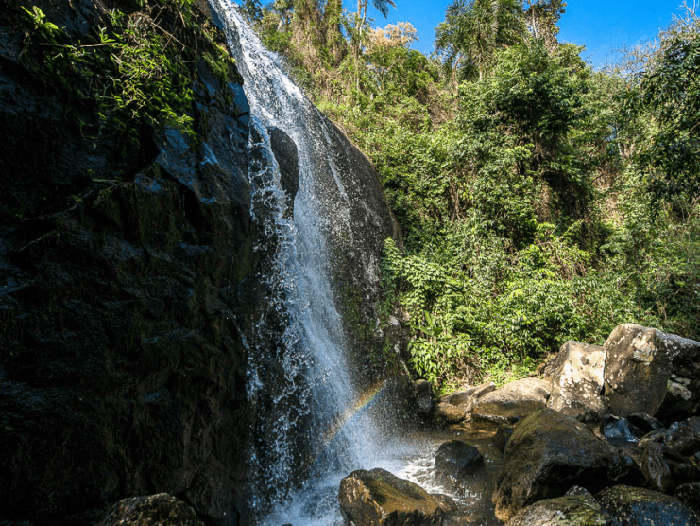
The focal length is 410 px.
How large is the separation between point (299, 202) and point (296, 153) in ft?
3.32

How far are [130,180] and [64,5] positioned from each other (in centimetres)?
152

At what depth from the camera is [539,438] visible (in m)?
4.93

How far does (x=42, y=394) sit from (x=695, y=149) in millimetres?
7996

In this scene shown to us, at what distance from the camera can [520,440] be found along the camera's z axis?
5.18 meters

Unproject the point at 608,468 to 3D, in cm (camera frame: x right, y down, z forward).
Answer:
(304, 240, 457)

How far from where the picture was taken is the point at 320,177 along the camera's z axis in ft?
29.1

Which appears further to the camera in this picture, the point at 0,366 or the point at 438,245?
the point at 438,245

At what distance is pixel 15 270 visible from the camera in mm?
3225

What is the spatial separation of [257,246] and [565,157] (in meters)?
10.4

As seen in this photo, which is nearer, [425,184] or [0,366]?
[0,366]

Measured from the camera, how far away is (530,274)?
10248mm

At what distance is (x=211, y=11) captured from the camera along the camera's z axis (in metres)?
6.46

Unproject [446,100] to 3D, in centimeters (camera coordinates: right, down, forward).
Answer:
(443, -741, 1782)

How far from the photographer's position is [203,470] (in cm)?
436

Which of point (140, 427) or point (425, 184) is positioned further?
point (425, 184)

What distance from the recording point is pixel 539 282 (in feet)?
31.7

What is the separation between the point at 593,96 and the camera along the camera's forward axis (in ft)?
51.5

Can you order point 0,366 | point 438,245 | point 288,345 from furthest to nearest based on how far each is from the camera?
point 438,245 → point 288,345 → point 0,366

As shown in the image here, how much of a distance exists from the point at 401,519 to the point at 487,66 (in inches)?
676

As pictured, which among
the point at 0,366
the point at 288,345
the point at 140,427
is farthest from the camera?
the point at 288,345

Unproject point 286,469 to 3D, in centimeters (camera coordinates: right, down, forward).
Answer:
(-78, 267, 558)

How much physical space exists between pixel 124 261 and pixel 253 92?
566cm
